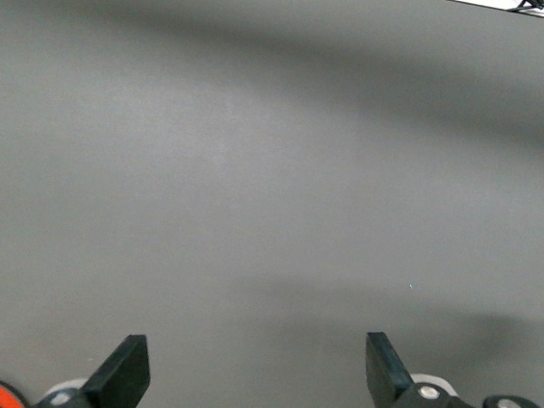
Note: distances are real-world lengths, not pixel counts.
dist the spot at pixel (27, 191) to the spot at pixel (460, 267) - 72.6 centimetres
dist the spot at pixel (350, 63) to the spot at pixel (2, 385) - 77.8 centimetres
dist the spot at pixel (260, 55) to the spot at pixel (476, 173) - 40.7 centimetres
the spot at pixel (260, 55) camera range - 60.3 centimetres
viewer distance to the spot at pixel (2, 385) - 61.3 centimetres
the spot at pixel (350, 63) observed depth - 60.6 centimetres
